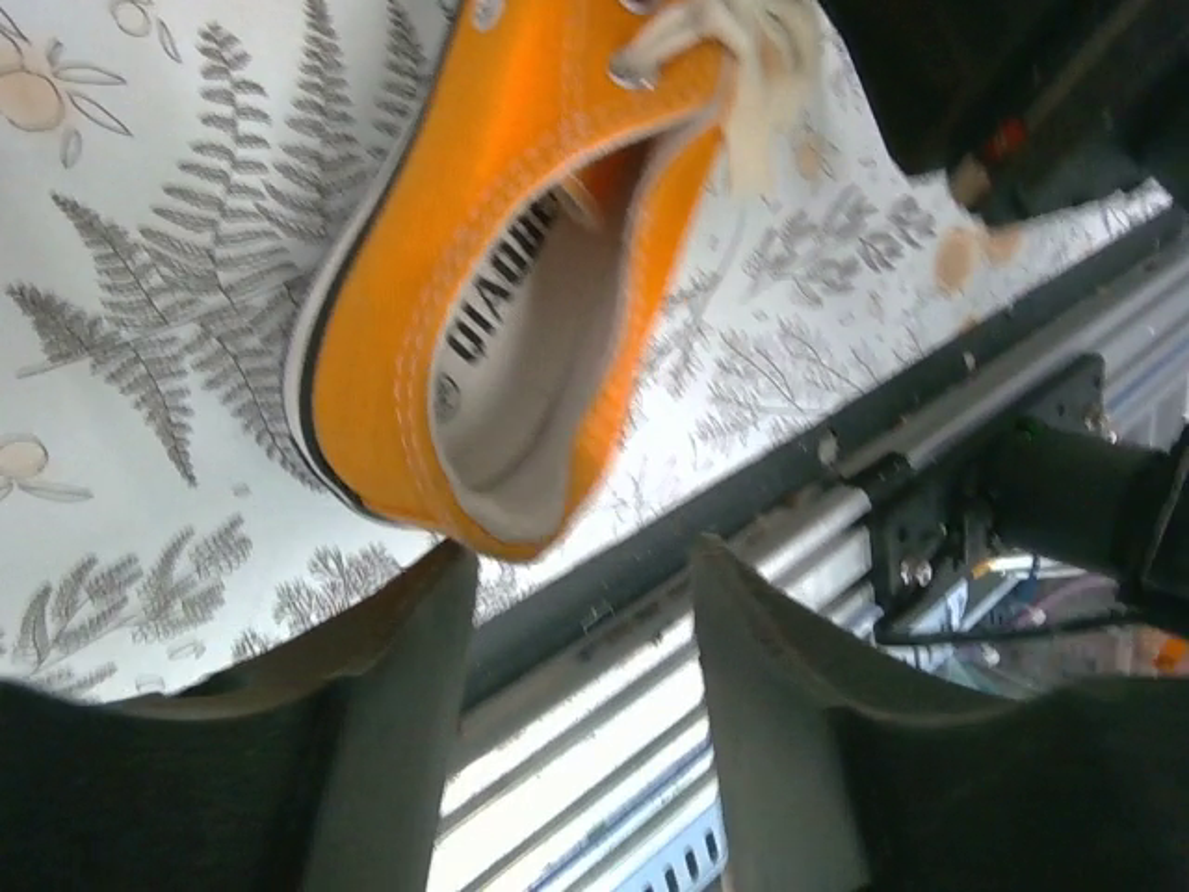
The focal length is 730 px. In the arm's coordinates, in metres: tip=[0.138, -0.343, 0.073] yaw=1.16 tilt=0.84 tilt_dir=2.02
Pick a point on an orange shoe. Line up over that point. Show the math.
Orange shoe: pixel (472, 333)
Where the gripper would land: (453, 476)
Offset right in the image ≈ -0.004 m
Offset up in the image ≈ 0.041 m
Image right, in the arm's axes = (cos(yaw), sin(yaw)) = (cos(1.16), sin(1.16)) = (0.399, 0.917)
Image up, in the arm's axes = (-sin(yaw), cos(yaw)) = (-0.917, 0.399)
Move = offset right × image right + offset up × image up = -0.004 × (0.399, 0.917) + 0.041 × (-0.917, 0.399) = (-0.039, 0.013) m
Goal = tip + move = (0.138, -0.343) + (-0.039, 0.013) = (0.099, -0.330) m
Length of the move = √((-0.039)² + 0.013²) = 0.041 m
Lined up already (within 0.02 m)? 0.041 ≥ 0.02, so no
